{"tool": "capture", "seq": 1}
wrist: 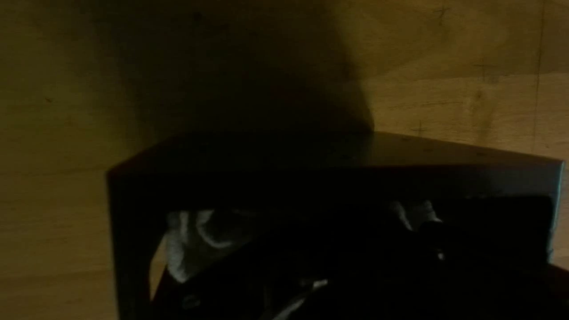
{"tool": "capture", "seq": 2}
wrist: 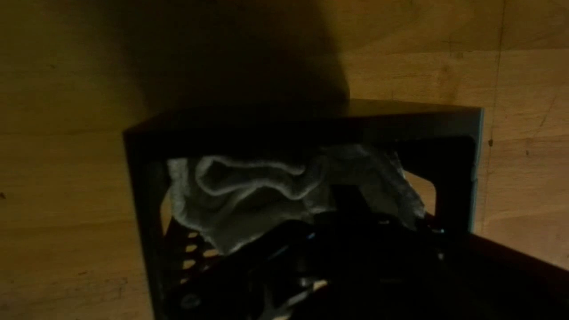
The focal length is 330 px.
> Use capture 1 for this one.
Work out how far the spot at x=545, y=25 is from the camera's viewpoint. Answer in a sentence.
The spot at x=545, y=25 sits 23.4 cm from the camera.
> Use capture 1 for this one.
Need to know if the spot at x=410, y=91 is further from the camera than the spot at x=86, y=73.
yes
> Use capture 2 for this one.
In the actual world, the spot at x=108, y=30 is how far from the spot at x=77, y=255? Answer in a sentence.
distance from the spot at x=108, y=30 to the spot at x=77, y=255 is roughly 16.2 cm
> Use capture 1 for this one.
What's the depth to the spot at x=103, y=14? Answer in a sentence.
The spot at x=103, y=14 has a depth from the camera of 18.7 cm.
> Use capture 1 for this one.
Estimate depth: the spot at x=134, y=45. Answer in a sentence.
The estimated depth of the spot at x=134, y=45 from the camera is 19.3 cm.
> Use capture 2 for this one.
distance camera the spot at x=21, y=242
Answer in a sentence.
From the lens, the spot at x=21, y=242 is about 23.2 cm away.
